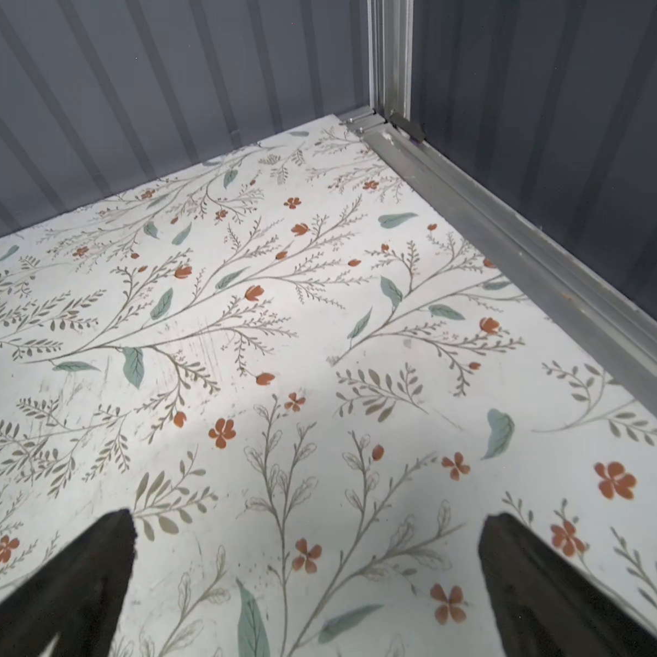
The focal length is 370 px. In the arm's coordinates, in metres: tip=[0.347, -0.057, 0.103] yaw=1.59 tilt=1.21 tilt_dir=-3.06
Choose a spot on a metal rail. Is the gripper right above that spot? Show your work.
Metal rail: pixel (597, 297)
Where the gripper would land: (346, 596)
Gap right in the picture ≈ 0.182 m
Gap up in the picture ≈ 0.160 m
Picture right, in the arm's axes = (cos(yaw), sin(yaw)) = (cos(1.59), sin(1.59)) = (-0.019, 1.000)
Picture up, in the arm's axes = (-sin(yaw), cos(yaw)) = (-1.000, -0.019)
Move = gap right · picture right + gap up · picture up = 0.182 · (-0.019, 1.000) + 0.160 · (-1.000, -0.019) = (-0.163, 0.179) m
Goal = tip + move = (0.347, -0.057) + (-0.163, 0.179) = (0.184, 0.122) m
Distance to move = √((-0.163)² + 0.179²) = 0.242 m
Lined up (within 0.02 m)? 0.242 ≥ 0.02, so no
